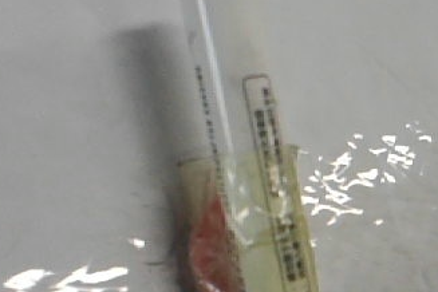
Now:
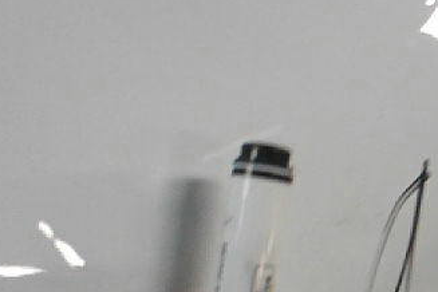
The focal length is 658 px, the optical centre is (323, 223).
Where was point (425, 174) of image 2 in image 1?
out of view
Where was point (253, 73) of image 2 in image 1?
out of view
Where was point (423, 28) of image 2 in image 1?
out of view
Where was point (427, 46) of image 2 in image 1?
out of view
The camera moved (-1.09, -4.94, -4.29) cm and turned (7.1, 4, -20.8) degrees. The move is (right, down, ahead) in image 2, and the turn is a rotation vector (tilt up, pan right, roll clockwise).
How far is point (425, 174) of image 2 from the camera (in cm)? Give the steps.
In image 1: out of view, so can't triangulate
Estimated depth ≈ 24.9 cm
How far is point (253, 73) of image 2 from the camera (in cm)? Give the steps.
In image 1: out of view, so can't triangulate
Estimated depth ≈ 19.4 cm
